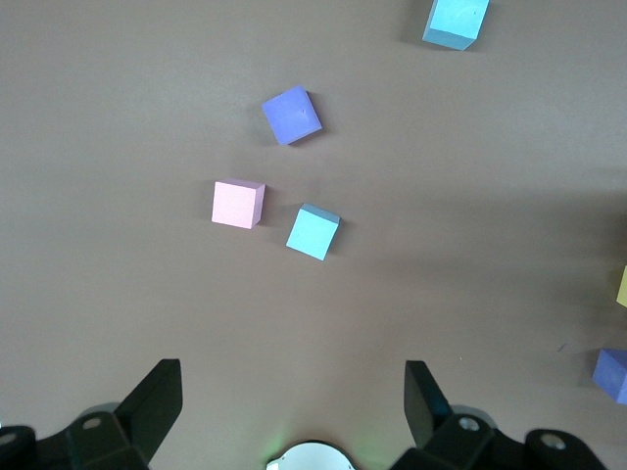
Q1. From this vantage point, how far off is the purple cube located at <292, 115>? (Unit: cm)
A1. Roughly 51.6 cm.

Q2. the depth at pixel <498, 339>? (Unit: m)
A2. Roughly 0.628 m.

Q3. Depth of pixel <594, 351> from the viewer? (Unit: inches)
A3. Roughly 24.3 in.

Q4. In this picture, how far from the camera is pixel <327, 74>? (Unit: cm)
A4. Roughly 55.5 cm.

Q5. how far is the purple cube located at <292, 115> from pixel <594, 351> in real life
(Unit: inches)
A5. Roughly 24.0 in.

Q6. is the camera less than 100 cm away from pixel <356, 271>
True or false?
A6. True.

